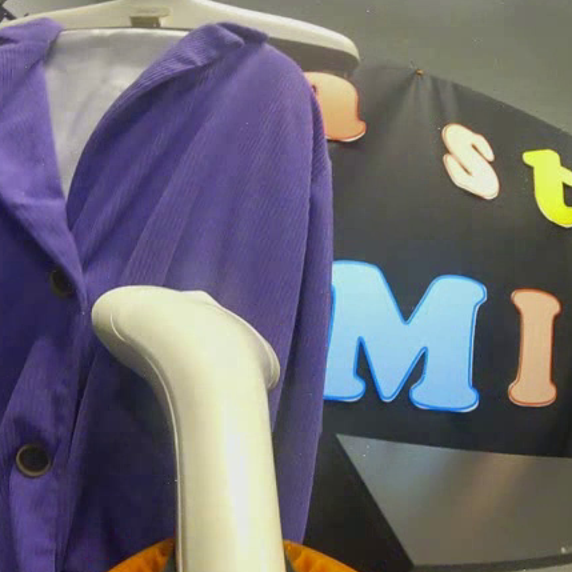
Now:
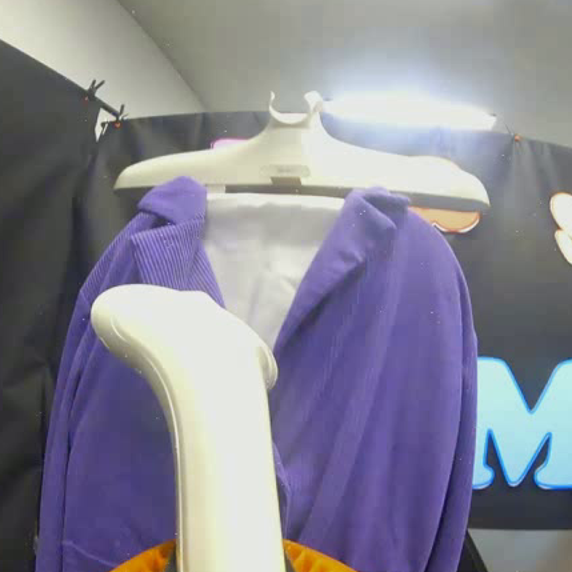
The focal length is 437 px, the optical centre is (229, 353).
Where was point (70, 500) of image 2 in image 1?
out of view
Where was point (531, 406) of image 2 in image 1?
[406, 316]
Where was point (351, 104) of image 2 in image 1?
hidden
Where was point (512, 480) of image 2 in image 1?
[385, 395]
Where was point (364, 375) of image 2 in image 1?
[187, 172]
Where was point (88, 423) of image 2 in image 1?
out of view
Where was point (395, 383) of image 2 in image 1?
[225, 187]
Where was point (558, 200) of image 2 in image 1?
[451, 129]
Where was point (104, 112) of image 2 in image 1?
[5, 20]
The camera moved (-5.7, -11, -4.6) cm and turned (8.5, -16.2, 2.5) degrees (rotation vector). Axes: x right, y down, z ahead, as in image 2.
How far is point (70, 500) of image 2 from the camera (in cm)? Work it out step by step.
Match in image 1: out of view, so can't triangulate
Depth ~ 35.4 cm
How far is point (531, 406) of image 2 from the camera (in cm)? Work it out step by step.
Match in image 1: (406, 316)
Lens distortion: too large to triangulate
Depth ~ 72.5 cm
